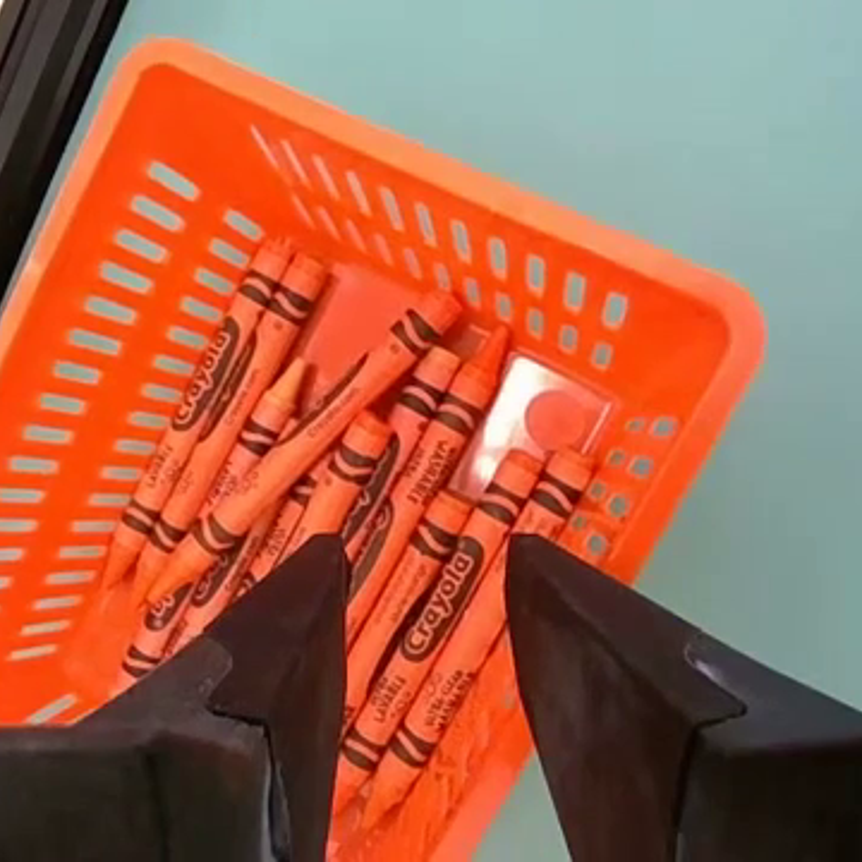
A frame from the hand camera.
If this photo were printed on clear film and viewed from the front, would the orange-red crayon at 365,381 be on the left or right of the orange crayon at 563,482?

Left

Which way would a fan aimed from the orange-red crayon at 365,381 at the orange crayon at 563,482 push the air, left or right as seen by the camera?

Right

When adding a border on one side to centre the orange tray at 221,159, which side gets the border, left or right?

Left

